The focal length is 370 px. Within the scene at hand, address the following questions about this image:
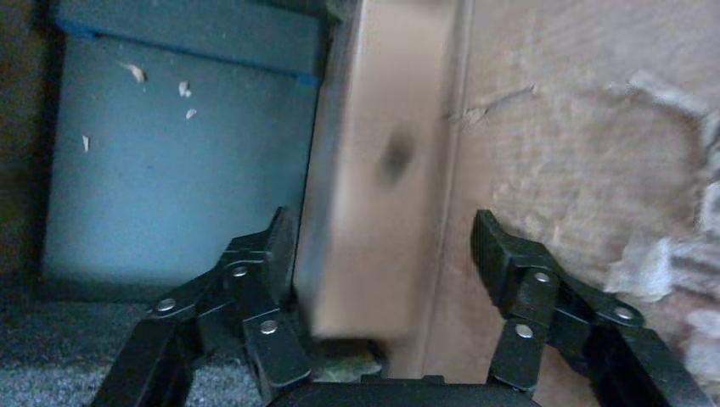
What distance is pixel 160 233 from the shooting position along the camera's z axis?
11.61 inches

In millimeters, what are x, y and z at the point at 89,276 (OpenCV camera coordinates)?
(-211, 54, 284)

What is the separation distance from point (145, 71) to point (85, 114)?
0.06 m

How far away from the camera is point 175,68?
0.934ft

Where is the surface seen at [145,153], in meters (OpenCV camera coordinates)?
(-0.169, -0.042, 0.287)

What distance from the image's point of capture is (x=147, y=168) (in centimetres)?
28.8

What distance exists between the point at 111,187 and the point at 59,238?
53 millimetres

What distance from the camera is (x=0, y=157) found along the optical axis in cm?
24.2

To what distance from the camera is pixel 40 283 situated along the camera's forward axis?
275mm

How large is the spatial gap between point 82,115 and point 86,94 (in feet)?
0.05

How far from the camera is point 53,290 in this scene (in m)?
0.28

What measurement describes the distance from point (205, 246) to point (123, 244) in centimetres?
6.0

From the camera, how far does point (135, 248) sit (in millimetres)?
291

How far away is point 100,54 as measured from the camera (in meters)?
0.27
